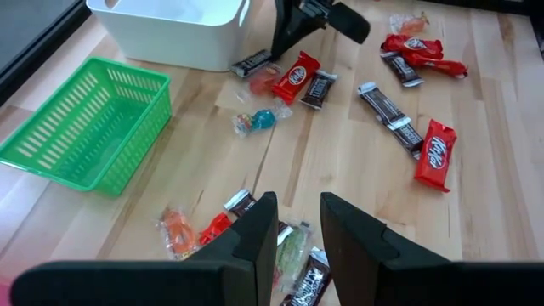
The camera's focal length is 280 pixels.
sideways move needed to align with the red wrapper @ (433, 165)? Use cm. Taken left-right from the claw, the red wrapper @ (433, 165) is located 17.0 cm to the right.
How far must the fingertips go to be at the red candy bar @ (301, 72)? Use cm. The red candy bar @ (301, 72) is located 30.6 cm from the end effector's fingertips.
I want to know how far the red wrapper @ (433, 165) is from the camera. Use cm. Along the camera's viewing axis, the red wrapper @ (433, 165) is 31.0 cm out.
